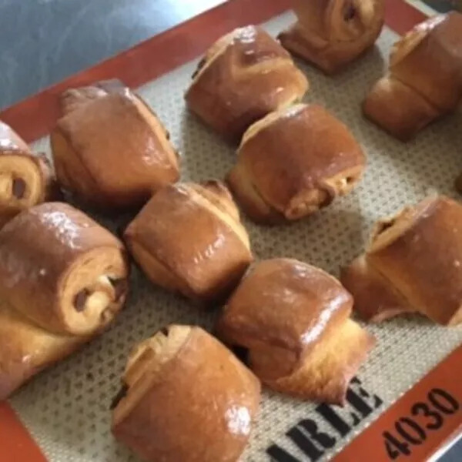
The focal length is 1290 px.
What's the depth of the baked pastry at (x=296, y=329) in this frame, in cm? -> About 68.7 cm.
Give me the depth of pixel (x=369, y=95). In cm, please. -> About 85.0 cm.
Quick one: depth of pixel (x=446, y=31), in cm? -> About 82.9 cm.
Roughly how far is pixel (x=369, y=95) from the baked pastry at (x=296, y=329) in the actual scene, in cm? -> About 22.3 cm.
From where this photo was taken, how far away is pixel (x=73, y=180), in cm? -> About 76.6 cm.
